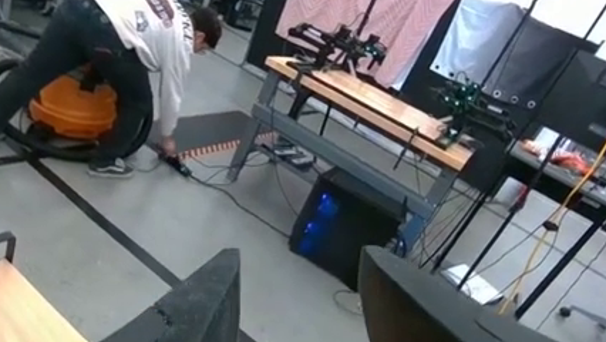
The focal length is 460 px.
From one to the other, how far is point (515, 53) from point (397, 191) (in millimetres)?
1326

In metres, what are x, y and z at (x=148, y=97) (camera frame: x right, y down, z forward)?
(-0.794, -0.376, 2.297)

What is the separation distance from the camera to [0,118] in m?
2.090

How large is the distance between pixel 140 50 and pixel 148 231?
85.8 centimetres

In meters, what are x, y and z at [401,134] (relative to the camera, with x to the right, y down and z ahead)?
(0.498, -0.184, 2.440)

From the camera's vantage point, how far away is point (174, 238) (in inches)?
86.35

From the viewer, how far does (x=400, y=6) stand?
11.550ft

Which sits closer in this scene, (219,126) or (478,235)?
(478,235)

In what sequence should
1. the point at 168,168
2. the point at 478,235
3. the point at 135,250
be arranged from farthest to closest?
the point at 478,235
the point at 168,168
the point at 135,250

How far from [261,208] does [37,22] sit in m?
2.575

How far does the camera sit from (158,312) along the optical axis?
68mm

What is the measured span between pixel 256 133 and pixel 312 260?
2.876 feet

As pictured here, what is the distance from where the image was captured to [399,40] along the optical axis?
11.739 feet

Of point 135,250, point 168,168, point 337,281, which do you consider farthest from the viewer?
point 168,168

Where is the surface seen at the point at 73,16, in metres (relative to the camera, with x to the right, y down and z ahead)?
(-1.023, -0.688, 1.961)

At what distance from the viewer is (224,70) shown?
16.700 ft

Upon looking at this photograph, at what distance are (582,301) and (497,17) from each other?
2.002m

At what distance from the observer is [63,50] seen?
2019mm

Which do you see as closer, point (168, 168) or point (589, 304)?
point (168, 168)

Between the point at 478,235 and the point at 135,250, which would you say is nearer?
the point at 135,250

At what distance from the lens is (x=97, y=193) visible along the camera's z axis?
224.5cm

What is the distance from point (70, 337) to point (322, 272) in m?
2.153

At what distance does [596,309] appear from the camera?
10.693 feet
